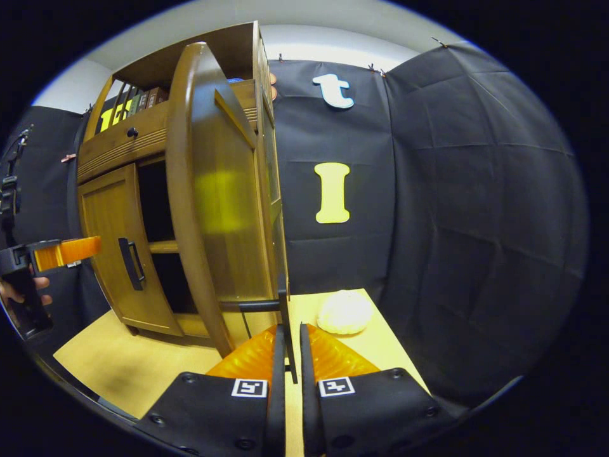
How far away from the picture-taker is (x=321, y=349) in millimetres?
95

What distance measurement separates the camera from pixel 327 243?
104.2 centimetres

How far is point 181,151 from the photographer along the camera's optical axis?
79 mm

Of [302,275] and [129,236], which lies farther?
[302,275]

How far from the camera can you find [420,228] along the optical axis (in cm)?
87.5

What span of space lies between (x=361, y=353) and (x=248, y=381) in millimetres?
556

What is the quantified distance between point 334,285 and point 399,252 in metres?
0.424

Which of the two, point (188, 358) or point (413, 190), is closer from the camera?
point (188, 358)

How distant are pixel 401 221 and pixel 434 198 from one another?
0.889ft

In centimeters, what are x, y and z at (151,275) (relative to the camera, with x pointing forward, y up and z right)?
(37.1, -12.7, -36.1)

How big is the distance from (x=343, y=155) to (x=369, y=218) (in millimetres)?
393

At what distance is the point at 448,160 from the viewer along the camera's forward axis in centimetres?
64.2

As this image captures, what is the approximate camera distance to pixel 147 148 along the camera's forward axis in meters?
0.304

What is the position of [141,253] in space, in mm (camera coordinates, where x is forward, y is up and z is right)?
(356, -64, -372)

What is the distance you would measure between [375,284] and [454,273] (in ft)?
1.838

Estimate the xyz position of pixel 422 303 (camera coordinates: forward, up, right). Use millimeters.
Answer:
(849, -424, 609)

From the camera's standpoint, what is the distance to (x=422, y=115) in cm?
71.1

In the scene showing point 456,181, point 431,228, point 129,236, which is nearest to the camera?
point 129,236

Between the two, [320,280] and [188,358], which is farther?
[320,280]

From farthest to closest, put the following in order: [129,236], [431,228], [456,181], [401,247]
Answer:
[401,247] → [431,228] → [456,181] → [129,236]

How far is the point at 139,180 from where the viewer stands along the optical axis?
1.105ft

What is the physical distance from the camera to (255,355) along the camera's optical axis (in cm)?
8.8

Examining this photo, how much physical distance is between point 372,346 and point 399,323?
2.243 feet
